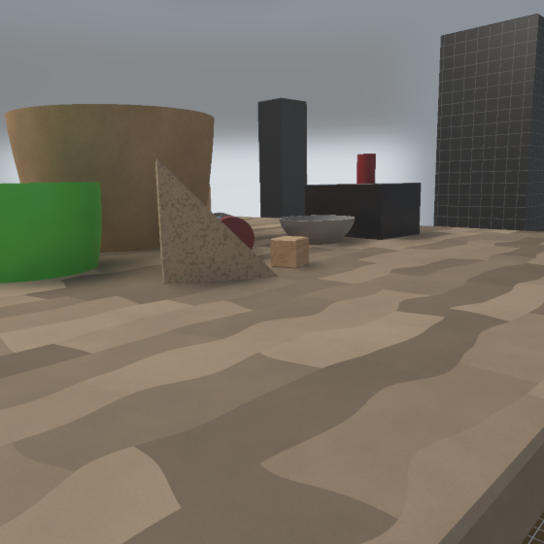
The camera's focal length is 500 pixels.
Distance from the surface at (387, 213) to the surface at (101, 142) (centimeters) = 35.2
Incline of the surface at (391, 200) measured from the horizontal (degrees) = 90
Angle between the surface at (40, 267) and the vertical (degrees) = 11
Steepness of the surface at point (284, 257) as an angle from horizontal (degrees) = 90
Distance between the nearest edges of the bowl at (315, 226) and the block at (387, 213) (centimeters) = 2.0
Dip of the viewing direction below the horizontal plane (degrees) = 10
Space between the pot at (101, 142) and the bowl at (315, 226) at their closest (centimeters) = 10.2
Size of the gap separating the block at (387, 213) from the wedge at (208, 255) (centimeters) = 21.4
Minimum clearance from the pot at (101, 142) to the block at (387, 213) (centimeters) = 13.8
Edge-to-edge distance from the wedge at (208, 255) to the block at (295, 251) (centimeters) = 0.5
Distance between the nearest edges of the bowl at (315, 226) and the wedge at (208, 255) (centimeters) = 11.5
